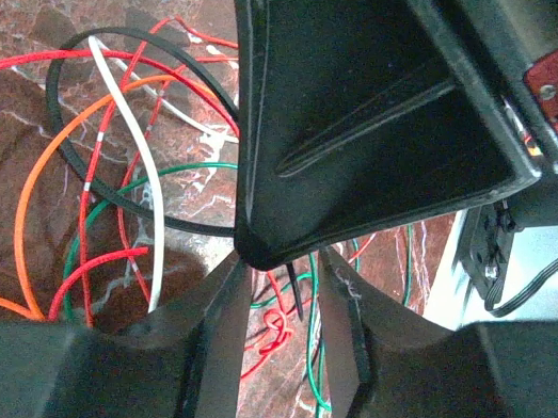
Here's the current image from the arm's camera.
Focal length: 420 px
Check: the surface at x=512, y=142 nearer than 100 mm to camera?
a: No
b: Yes
b
What's the camera depth reading for the surface at x=88, y=413?
a: 10 mm
b: 20 mm
c: 38 mm
c
Of the surface at x=220, y=154 and the surface at x=351, y=244, which is a longer way from the camera?
a: the surface at x=351, y=244
b: the surface at x=220, y=154
a
